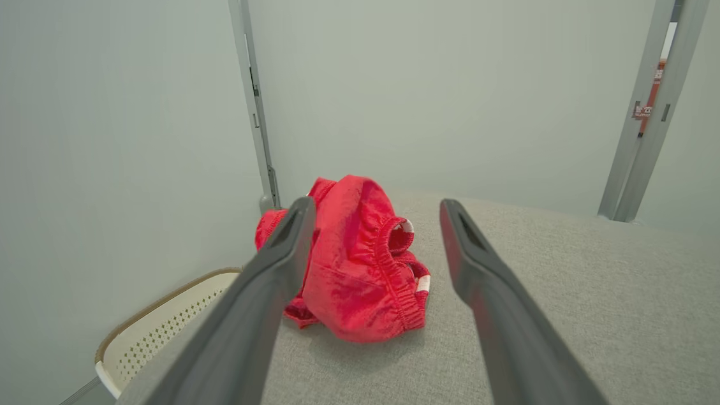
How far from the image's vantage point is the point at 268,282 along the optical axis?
76mm

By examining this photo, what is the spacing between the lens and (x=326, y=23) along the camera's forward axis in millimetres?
786

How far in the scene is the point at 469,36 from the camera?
66.3 centimetres

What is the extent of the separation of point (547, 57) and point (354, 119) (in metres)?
0.481

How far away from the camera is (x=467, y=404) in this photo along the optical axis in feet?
0.736

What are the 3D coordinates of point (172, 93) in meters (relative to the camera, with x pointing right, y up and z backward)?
(-0.383, 0.224, -0.624)

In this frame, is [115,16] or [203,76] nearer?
[115,16]

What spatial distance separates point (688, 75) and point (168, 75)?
100.4cm

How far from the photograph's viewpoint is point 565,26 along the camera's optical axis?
584mm

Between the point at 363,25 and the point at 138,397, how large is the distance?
0.801 m

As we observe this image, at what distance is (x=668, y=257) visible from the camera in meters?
0.337

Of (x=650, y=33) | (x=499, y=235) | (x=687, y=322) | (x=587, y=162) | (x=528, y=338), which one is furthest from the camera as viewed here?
(x=587, y=162)

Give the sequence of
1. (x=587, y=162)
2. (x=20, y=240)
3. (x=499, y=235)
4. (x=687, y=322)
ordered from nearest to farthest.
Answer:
1. (x=687, y=322)
2. (x=499, y=235)
3. (x=20, y=240)
4. (x=587, y=162)

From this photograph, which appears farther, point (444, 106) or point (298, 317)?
point (444, 106)

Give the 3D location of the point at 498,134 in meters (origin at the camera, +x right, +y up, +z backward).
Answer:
(0.330, 0.162, -0.728)

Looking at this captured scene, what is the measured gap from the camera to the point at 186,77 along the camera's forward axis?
0.641 meters

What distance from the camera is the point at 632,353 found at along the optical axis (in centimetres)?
24.0

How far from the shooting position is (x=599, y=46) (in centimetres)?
57.5

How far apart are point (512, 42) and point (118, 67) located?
0.765 m

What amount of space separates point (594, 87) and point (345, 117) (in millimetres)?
589

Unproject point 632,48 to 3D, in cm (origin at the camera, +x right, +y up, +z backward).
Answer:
(52.0, 29.4, -55.5)

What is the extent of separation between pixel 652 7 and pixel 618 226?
0.441m

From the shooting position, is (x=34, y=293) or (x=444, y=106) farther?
(x=444, y=106)
